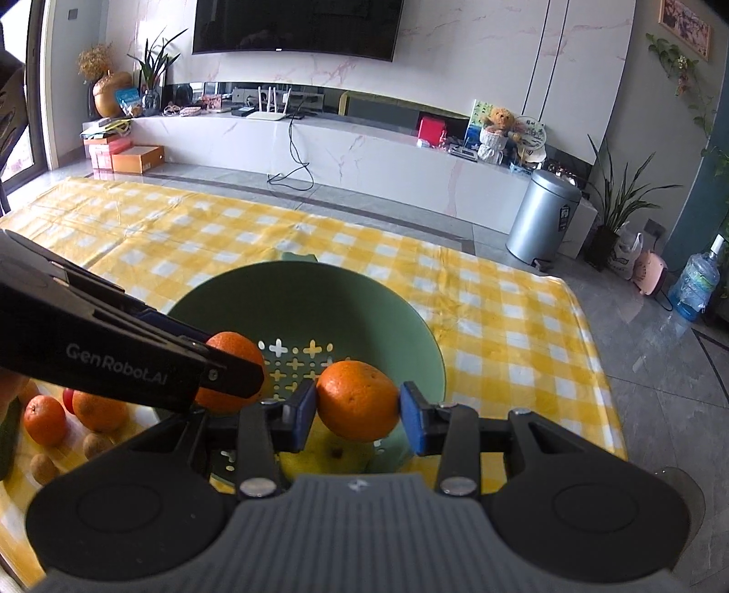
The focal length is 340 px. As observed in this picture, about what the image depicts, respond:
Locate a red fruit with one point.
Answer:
(69, 400)

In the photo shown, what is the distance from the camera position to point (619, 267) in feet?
5.036

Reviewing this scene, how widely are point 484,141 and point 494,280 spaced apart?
1.368 metres

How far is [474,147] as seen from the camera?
1604mm

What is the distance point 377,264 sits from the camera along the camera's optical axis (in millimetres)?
452

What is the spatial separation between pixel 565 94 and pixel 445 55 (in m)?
0.667

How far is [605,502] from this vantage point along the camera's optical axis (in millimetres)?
42

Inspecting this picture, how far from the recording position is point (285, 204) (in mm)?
1478

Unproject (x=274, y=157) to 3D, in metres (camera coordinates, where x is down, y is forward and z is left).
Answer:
(-0.796, 1.658, 0.453)

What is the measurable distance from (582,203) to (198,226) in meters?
1.702

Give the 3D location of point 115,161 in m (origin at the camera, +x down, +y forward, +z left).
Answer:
(-0.937, 1.633, 1.571)

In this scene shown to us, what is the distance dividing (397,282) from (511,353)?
0.166 meters

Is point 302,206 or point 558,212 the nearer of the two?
point 558,212

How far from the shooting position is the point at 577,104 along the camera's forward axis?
4.269 feet

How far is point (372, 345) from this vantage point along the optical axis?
29.8 centimetres

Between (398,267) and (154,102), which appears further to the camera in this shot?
(154,102)

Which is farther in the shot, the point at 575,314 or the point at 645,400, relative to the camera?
the point at 645,400

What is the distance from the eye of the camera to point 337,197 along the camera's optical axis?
161.2 cm
